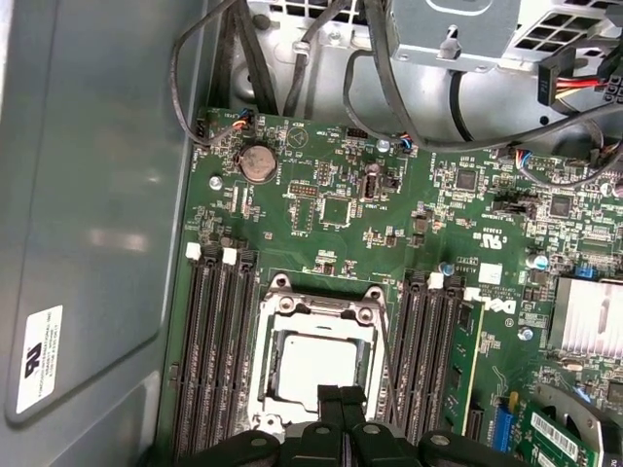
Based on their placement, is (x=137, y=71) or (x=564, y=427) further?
(x=564, y=427)

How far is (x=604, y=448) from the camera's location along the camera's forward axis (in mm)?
161

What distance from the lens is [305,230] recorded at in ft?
0.747

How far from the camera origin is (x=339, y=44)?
0.238m

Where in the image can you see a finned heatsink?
(588, 316)

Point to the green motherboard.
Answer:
[331,210]

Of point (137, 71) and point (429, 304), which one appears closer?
point (137, 71)

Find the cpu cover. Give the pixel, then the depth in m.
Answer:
(262, 375), 0.228 m

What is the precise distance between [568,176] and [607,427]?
136 millimetres

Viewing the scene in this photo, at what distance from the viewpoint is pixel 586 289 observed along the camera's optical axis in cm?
21.8

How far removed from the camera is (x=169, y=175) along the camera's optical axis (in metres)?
0.205

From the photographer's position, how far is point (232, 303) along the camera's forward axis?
225mm

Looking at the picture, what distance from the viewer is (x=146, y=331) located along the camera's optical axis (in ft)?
0.663

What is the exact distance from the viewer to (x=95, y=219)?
14.0 centimetres

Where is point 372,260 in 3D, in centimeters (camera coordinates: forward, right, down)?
(22.8, 3.6, 1.3)

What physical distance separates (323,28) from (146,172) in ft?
0.464

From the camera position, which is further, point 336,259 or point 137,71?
point 336,259

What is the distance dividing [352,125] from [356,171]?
3.4cm

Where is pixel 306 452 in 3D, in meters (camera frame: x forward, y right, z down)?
(0.092, -0.001, 0.052)

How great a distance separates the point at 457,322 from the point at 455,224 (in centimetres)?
5.7
